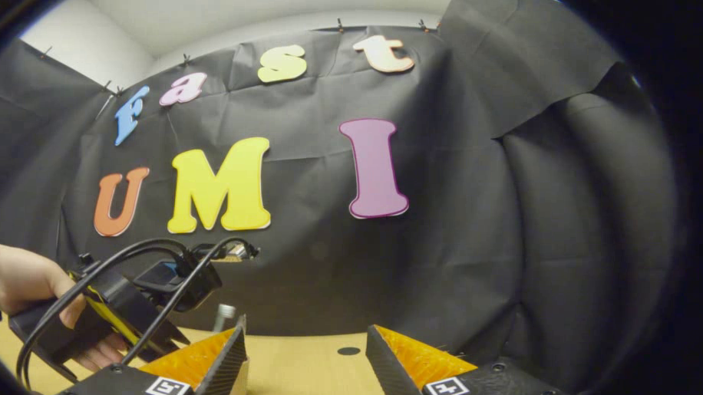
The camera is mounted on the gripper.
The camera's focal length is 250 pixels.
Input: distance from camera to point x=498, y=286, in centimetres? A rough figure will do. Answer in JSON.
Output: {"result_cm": 52}
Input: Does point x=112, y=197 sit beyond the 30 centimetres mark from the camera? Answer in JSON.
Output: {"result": true}
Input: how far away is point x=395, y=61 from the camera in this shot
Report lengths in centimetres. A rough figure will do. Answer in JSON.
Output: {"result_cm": 74}
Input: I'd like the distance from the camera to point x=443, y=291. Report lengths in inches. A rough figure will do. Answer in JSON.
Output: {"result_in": 22}
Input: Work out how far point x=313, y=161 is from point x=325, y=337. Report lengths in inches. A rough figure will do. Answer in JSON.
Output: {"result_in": 22}
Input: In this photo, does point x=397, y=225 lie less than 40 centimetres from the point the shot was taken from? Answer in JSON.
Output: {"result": false}
